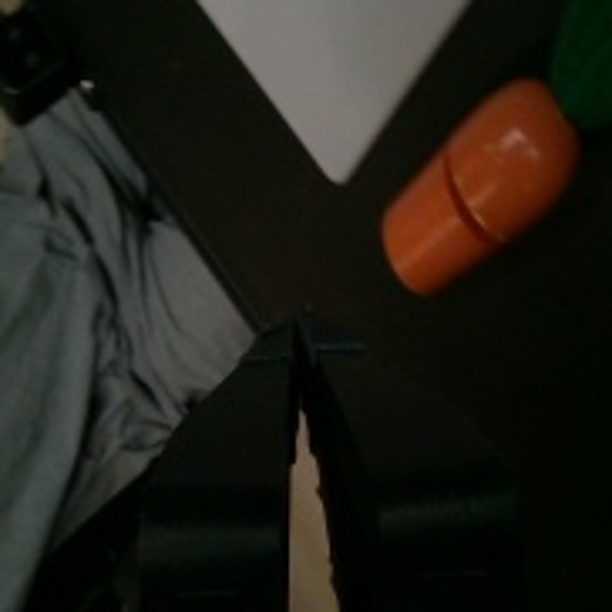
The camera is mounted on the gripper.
range to the spot at (247, 65): 0.28 m
the spot at (351, 169) / the spot at (415, 153) distance: 0.04 m
camera range gap the spot at (415, 153) over the spot at (425, 408): 0.15 m
